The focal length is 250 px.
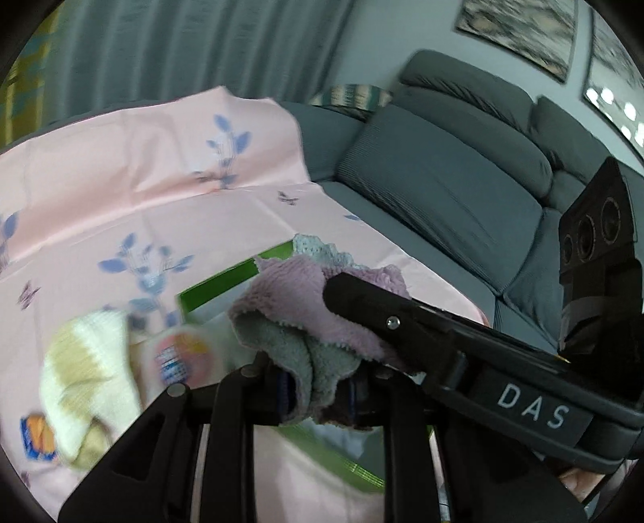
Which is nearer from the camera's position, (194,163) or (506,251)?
(194,163)

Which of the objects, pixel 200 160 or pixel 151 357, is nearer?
pixel 151 357

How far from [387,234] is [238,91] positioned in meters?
0.882

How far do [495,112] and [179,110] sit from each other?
1005 mm

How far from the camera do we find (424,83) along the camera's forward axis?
2.357 feet

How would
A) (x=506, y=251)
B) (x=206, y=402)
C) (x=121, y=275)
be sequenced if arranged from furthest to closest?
(x=506, y=251)
(x=121, y=275)
(x=206, y=402)

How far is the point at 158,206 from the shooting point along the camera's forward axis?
41.5cm

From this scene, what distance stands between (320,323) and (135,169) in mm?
520

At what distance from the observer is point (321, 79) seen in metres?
1.090

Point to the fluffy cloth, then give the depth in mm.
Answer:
(294,314), 93 mm

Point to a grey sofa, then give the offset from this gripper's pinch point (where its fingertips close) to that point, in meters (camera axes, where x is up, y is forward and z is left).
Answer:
(443, 181), offset (0.277, 0.516, -0.359)

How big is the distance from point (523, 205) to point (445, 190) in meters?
0.285

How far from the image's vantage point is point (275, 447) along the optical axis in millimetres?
192

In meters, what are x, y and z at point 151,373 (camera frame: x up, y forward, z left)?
(-0.076, 0.125, 0.116)

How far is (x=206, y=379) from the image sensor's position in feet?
0.447

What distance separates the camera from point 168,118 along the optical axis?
1.311 ft

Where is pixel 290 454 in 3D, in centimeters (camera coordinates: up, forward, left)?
(-19.1, 19.0, 3.2)

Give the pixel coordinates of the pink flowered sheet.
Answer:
(121, 193)

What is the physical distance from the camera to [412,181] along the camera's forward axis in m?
0.678

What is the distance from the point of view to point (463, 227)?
2.023 ft
